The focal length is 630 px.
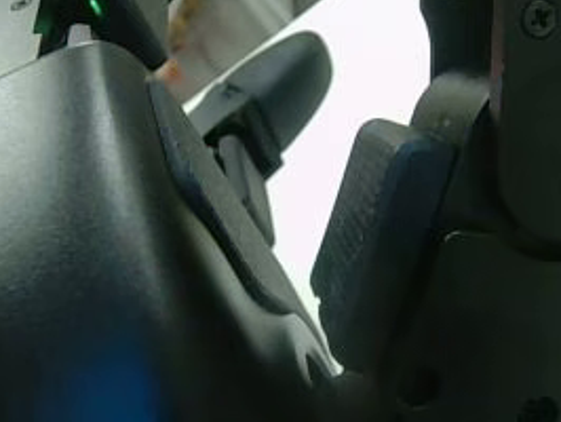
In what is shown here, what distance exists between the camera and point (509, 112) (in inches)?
2.53

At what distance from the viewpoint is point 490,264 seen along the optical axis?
68 mm

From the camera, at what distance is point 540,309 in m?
0.070

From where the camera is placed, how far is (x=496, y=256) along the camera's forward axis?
0.068m
